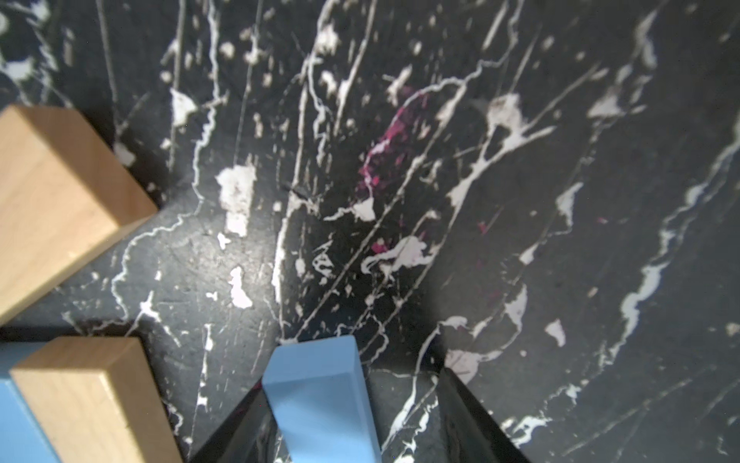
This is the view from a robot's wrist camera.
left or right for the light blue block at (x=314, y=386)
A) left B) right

A)

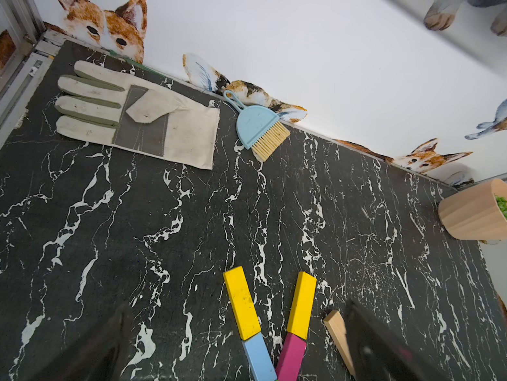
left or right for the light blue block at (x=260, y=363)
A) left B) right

B)

